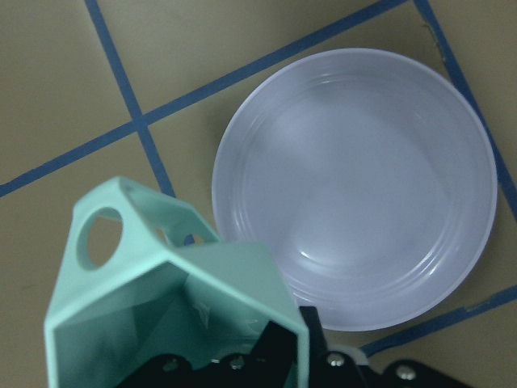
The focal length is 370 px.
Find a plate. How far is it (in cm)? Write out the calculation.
Position in the image: (354, 166)
Opposite edges: (255, 89), (466, 275)
Apparent span = √((466 - 255)² + (275 - 89)²) = 281 px
Real span ≈ 19.6 cm
Distance = focal length × real span / apparent span = 370 × 19.6 / 281 = 25.8 cm
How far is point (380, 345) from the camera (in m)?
0.289
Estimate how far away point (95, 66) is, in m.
0.314
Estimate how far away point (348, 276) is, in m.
0.284
